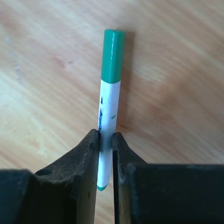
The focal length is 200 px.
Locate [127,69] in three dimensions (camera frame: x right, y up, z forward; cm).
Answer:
(1.1, 2.8, 13.3)

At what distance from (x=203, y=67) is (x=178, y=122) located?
0.130 ft

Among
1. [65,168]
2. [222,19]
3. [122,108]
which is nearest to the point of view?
[65,168]

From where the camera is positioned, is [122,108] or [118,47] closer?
[118,47]

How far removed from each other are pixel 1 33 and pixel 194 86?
14.6cm

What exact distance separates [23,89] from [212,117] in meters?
0.147

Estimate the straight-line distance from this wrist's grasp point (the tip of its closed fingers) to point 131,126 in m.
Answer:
0.020

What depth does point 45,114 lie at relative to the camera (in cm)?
17.4

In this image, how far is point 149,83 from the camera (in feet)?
0.432

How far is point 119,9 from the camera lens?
0.387 ft

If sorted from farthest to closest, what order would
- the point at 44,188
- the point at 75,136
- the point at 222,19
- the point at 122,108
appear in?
1. the point at 75,136
2. the point at 122,108
3. the point at 222,19
4. the point at 44,188

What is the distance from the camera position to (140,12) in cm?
11.5

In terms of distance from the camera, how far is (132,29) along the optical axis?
4.75 inches

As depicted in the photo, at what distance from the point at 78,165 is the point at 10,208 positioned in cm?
5.3

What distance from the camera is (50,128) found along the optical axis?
7.05 inches

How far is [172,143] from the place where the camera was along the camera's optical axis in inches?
5.72

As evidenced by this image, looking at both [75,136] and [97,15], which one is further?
[75,136]

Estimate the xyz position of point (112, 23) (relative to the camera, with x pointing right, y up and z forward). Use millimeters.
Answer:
(0, 54, 123)

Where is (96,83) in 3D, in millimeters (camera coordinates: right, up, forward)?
(-11, 21, 145)

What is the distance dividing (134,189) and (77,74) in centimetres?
12.4

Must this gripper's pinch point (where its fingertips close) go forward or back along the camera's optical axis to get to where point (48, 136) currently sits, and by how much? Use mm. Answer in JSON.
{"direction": "forward", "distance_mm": 35}

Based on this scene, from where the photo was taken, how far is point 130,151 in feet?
0.330

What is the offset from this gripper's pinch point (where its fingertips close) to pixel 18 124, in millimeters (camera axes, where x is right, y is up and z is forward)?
(-84, 5, 41)

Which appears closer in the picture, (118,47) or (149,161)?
(118,47)

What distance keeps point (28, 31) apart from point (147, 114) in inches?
4.13

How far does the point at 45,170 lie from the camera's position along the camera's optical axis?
0.078 meters

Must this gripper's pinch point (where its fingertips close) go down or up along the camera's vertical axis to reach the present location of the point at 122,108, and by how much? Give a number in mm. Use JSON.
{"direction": "up", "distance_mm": 20}
